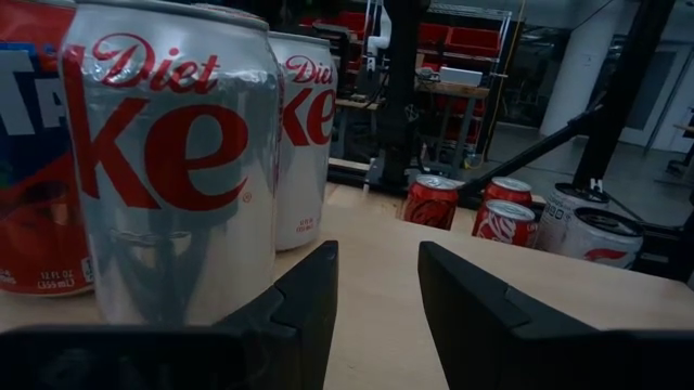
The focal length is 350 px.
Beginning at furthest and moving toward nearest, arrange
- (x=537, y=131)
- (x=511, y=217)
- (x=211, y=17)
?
(x=537, y=131) > (x=511, y=217) > (x=211, y=17)

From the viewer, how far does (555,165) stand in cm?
286.6

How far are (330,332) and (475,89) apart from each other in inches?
106.83

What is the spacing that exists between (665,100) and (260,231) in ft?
16.512

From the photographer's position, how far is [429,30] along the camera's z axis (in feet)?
10.545

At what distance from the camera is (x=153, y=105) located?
8.9 centimetres

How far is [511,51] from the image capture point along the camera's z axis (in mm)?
3286

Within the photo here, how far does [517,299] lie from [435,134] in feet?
11.190

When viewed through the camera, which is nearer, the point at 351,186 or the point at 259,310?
the point at 259,310

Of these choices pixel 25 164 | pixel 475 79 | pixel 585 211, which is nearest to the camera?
pixel 25 164

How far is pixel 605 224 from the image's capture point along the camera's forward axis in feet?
1.001

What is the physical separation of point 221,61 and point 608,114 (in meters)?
0.704

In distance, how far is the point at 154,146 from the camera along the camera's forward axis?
9.3cm

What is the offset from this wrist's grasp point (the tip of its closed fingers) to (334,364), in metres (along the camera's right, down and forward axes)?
(-0.016, 0.051, 0.038)

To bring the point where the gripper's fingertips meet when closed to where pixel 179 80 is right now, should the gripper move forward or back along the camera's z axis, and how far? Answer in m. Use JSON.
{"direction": "back", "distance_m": 0.021}

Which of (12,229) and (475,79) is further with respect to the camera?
(475,79)

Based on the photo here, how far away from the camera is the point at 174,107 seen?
0.091 meters

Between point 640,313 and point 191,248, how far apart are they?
0.253 metres

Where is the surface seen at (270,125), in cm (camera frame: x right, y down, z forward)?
(-2.6, -2.4, 11.4)

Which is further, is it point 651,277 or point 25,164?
point 651,277

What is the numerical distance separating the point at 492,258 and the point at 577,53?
4.230m

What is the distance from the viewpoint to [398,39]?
62.3cm

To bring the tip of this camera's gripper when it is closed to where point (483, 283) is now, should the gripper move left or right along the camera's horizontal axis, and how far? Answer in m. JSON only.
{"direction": "right", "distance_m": 0.019}

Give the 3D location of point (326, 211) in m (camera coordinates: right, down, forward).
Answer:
(-0.019, 0.012, 0.296)

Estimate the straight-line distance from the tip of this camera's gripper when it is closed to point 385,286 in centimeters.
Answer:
10.1

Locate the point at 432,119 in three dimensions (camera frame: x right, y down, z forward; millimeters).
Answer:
(767, -728, 3259)

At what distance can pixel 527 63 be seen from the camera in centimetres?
370.9
